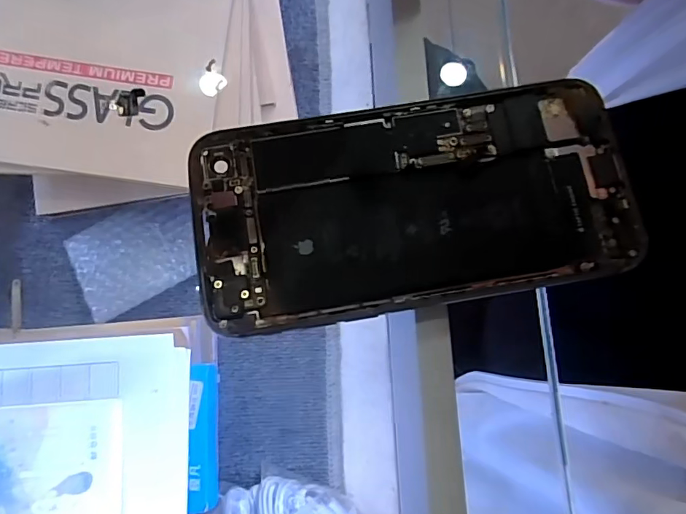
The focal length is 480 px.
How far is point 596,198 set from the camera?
156 mm

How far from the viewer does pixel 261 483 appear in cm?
38.1

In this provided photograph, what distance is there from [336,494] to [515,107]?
1.076 ft

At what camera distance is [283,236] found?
151 mm

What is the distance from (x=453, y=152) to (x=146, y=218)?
0.349 m

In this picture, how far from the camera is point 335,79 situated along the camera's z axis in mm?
475

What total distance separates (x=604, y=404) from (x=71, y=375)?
0.250 m

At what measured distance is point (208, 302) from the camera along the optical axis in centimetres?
14.5

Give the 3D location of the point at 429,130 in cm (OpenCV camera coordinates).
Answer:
(2.8, -4.2, 16.0)

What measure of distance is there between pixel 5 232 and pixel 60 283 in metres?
0.072

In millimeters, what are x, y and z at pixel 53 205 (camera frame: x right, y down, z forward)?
(-256, -45, 423)

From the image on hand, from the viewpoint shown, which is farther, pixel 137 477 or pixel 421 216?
pixel 137 477

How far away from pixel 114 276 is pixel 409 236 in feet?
1.125

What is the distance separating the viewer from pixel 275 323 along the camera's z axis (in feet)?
0.474

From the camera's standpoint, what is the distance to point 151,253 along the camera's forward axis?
1.383 feet

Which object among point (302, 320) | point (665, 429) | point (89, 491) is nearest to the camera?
point (302, 320)

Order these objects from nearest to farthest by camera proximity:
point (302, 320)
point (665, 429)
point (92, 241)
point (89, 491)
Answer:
point (302, 320) < point (665, 429) < point (89, 491) < point (92, 241)

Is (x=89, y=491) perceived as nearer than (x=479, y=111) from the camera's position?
No

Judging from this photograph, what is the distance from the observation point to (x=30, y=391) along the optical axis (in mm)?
243

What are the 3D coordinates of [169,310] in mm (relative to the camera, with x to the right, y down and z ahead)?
(-153, 47, 425)

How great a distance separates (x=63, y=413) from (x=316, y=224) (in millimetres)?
179

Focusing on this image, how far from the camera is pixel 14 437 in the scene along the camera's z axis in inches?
9.21

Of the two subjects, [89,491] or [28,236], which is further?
[28,236]
